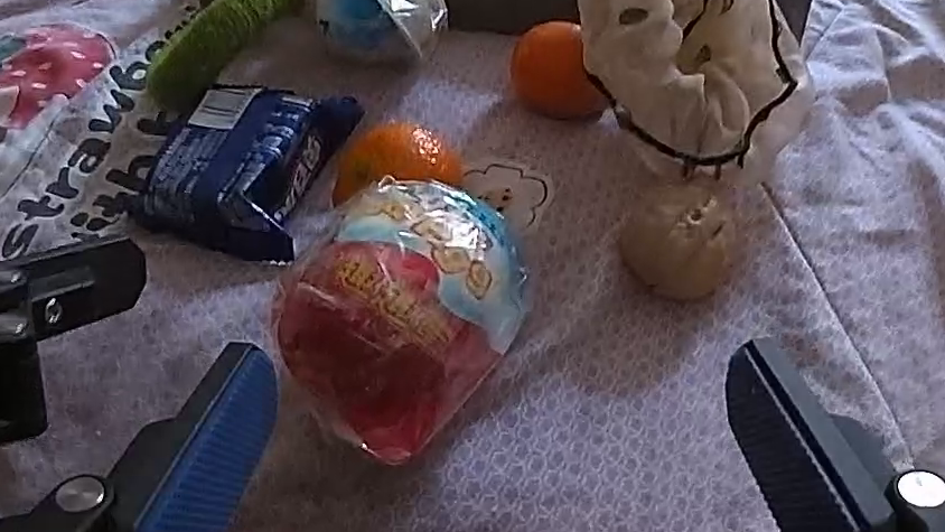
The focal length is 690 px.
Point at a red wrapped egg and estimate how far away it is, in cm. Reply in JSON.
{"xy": [408, 302], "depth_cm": 14.1}
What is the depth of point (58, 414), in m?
0.164
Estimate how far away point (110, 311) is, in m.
0.138
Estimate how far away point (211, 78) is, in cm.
23.3
